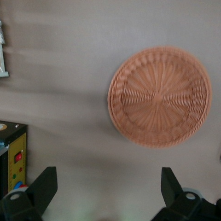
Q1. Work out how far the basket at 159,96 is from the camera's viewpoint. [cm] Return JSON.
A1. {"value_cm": 54.0}

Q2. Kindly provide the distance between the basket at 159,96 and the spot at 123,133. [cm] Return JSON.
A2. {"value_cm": 15.9}

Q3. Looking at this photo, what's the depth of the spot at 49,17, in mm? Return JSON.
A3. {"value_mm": 514}

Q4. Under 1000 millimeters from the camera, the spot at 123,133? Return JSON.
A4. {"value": true}

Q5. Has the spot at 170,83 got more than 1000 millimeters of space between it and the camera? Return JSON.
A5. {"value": false}

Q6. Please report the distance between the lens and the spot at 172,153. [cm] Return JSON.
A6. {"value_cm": 59.5}

